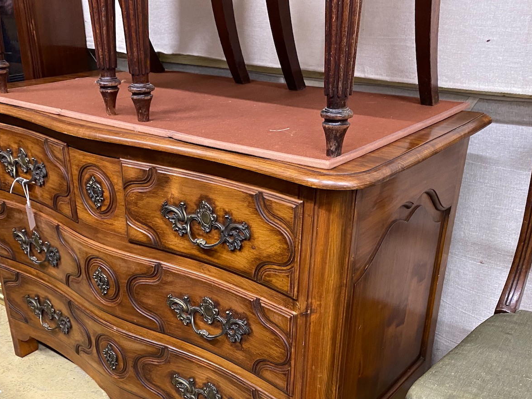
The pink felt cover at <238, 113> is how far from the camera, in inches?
Depth: 69.4 inches.
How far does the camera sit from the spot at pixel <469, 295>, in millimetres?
About 2086 millimetres from the camera.
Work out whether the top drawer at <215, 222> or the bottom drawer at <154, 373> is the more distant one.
The bottom drawer, I'd say.
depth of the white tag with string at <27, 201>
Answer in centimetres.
Roughly 202.6 centimetres from the viewpoint.
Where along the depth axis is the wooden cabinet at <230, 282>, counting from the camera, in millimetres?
Estimated at 1665 millimetres.
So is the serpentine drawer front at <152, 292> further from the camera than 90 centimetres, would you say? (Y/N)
Y
